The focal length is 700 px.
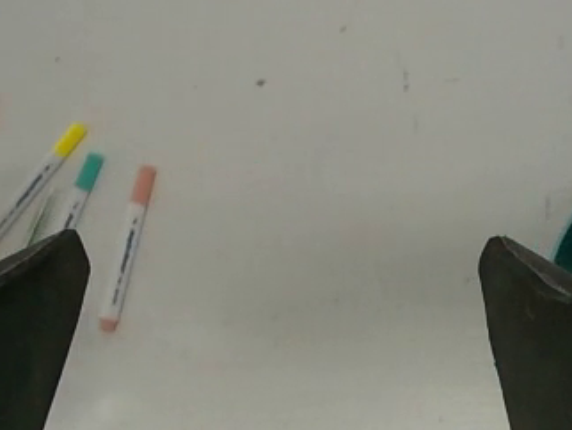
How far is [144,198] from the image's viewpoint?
525 mm

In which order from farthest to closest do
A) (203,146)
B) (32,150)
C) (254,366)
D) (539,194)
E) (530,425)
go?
(32,150) > (203,146) > (254,366) > (539,194) > (530,425)

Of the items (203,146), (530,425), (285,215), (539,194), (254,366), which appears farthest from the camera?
(203,146)

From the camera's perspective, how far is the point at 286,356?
1.454 feet

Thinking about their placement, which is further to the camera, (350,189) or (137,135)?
(137,135)

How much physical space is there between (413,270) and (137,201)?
0.707 feet

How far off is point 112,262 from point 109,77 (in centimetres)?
16.7

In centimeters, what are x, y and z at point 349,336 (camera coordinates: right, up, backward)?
(3.9, -7.4, -43.2)

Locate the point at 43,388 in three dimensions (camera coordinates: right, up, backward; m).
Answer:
(-0.045, -0.032, -0.132)

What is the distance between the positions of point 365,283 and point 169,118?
21.2cm

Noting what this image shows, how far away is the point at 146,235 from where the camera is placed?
51.5 centimetres

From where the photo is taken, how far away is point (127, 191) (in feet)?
1.756

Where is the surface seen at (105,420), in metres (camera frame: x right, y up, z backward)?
(-0.120, -0.136, -0.474)

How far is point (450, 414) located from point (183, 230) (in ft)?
0.732

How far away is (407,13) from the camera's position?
500 millimetres

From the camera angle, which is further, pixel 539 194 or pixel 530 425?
pixel 539 194

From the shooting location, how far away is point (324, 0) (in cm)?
53.1

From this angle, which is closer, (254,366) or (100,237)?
(254,366)

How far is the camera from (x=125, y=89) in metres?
0.573

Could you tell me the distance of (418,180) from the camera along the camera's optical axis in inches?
17.77

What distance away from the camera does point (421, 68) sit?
1.573ft

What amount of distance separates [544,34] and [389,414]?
0.266m

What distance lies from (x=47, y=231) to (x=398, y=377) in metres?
0.298
